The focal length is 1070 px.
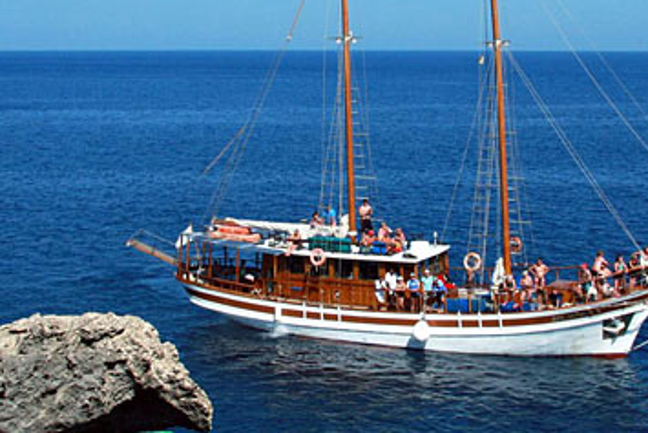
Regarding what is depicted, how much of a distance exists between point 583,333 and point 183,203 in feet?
126

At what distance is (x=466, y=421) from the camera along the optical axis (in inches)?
1401

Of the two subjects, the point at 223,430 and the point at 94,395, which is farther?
the point at 223,430

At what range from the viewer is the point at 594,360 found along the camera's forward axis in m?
42.3

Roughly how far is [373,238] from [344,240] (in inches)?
54.1

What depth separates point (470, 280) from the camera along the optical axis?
4494 cm

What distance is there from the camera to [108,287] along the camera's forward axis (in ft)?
172

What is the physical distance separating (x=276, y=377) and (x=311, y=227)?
8.58 m

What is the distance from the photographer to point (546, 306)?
42.3 meters

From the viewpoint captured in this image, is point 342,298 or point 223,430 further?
point 342,298

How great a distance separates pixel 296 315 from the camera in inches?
1794

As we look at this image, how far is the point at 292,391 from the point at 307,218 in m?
29.7

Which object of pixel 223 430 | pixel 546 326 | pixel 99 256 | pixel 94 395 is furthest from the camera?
pixel 99 256

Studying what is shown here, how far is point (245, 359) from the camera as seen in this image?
141 feet

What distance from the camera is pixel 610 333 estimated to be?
41912 mm

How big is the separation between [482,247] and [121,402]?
34953 millimetres

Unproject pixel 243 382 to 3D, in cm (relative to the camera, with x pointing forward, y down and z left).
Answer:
(3966, 608, 292)

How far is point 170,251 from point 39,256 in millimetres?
7278

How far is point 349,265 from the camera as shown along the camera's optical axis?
45264mm

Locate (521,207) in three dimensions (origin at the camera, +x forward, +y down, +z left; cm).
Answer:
(6954, -59, -1293)

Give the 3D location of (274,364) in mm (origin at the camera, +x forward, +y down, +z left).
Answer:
(42228, 5778, 1903)

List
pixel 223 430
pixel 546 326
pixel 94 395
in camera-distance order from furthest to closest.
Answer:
1. pixel 546 326
2. pixel 223 430
3. pixel 94 395
